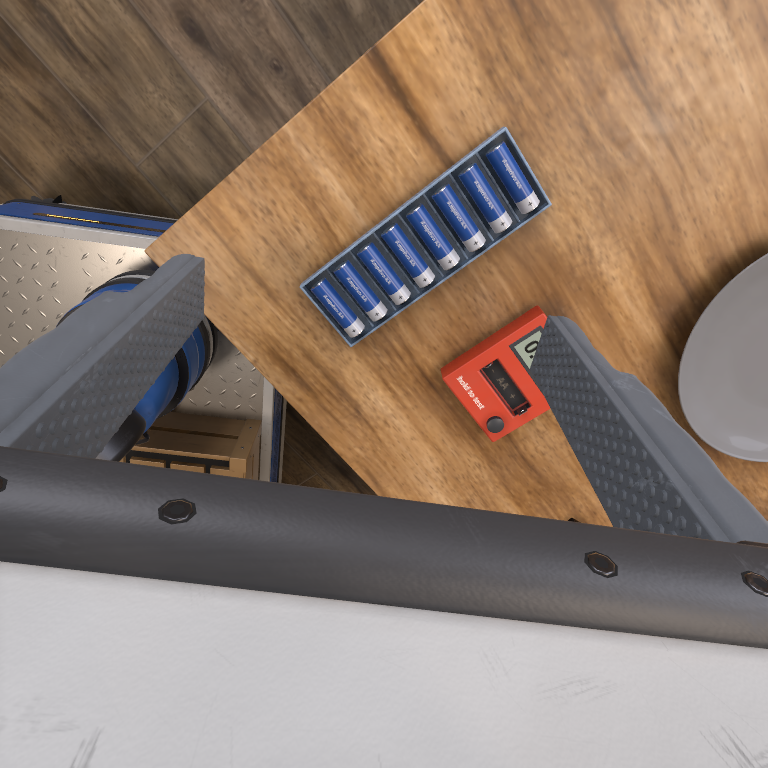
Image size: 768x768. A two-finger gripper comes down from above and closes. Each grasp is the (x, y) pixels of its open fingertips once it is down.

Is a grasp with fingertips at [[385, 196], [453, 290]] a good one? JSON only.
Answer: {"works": true}

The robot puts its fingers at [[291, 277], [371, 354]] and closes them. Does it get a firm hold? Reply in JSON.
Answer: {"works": false, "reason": "off_balance"}

